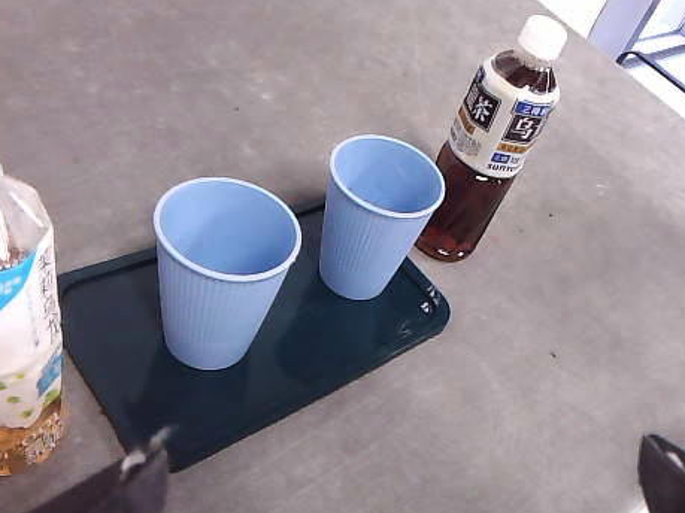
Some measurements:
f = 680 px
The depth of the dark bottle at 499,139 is 0.501 meters.
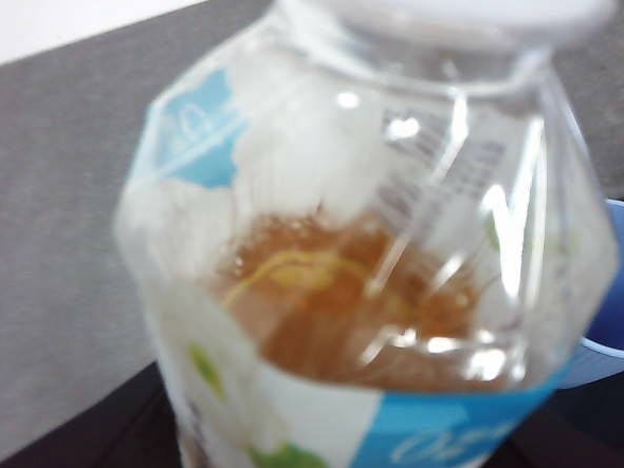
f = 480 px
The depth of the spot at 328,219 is 0.238 meters.
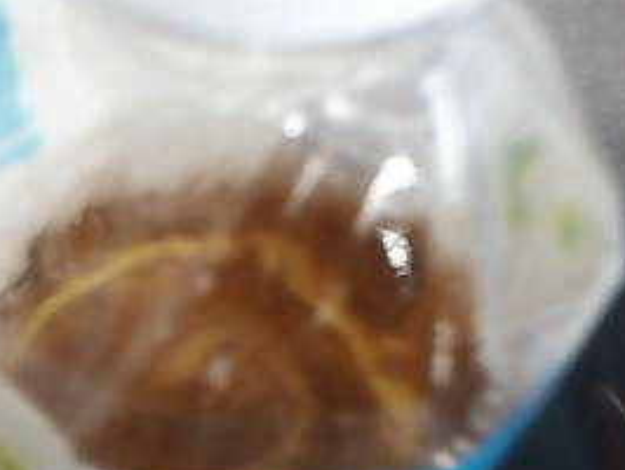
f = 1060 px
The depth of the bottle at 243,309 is 0.143 meters.
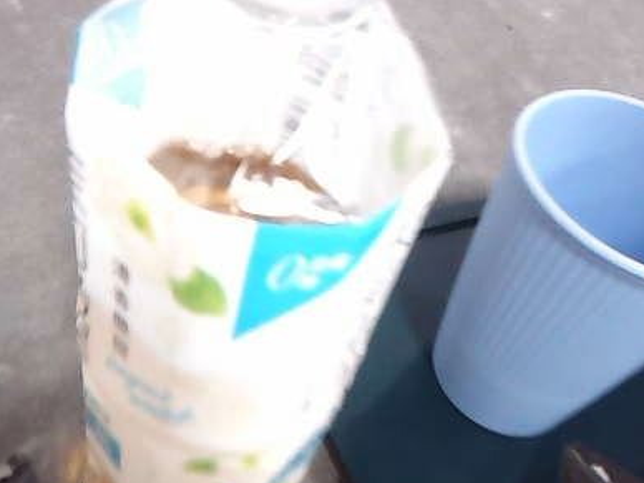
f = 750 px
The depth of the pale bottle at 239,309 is 0.118 meters.
